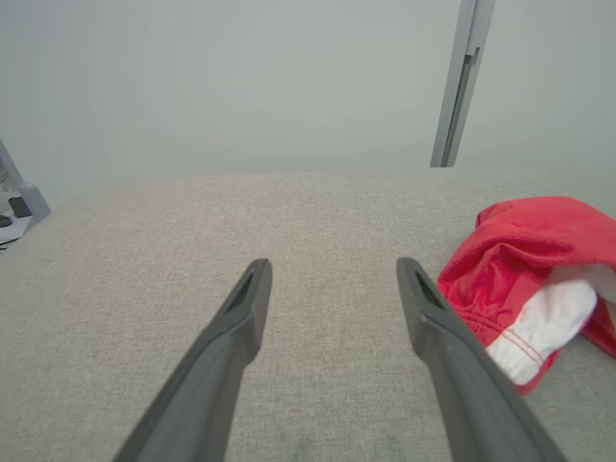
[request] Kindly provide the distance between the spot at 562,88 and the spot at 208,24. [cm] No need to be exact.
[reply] The segment joining the spot at 562,88 and the spot at 208,24 has a length of 74 centimetres.
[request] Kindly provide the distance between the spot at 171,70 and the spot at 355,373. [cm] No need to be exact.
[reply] The segment joining the spot at 171,70 and the spot at 355,373 has a length of 63 centimetres.
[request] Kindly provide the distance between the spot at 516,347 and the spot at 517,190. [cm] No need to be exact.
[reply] The segment joining the spot at 516,347 and the spot at 517,190 has a length of 30 centimetres.
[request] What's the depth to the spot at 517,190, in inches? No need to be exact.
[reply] The camera is separated from the spot at 517,190 by 14 inches.
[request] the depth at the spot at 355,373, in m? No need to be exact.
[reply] The spot at 355,373 is at a depth of 0.19 metres.
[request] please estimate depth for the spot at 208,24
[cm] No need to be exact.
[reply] The spot at 208,24 appears at a camera distance of 56 centimetres.
